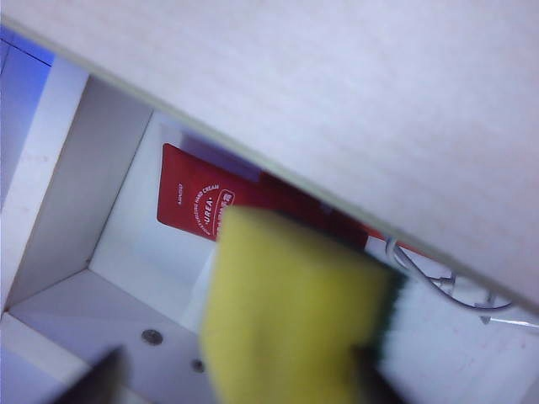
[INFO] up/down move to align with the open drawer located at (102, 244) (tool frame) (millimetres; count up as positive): -72
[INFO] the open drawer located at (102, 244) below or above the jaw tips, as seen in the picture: above
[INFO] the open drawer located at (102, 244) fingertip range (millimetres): 183
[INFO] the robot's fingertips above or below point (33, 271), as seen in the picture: below
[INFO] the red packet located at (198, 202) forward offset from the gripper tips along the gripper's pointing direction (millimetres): 116
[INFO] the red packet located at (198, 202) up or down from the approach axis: down
